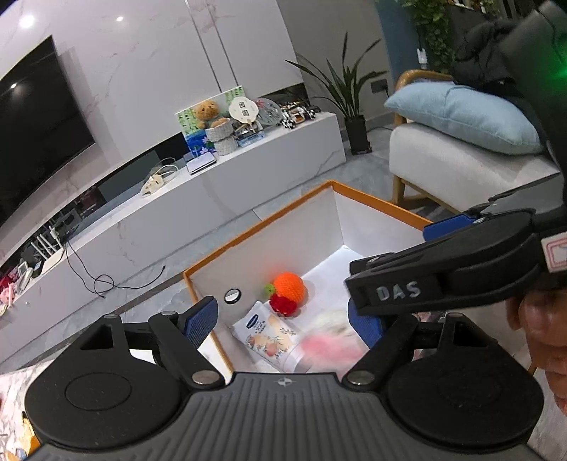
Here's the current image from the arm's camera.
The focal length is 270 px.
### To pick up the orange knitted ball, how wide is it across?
4.1 cm

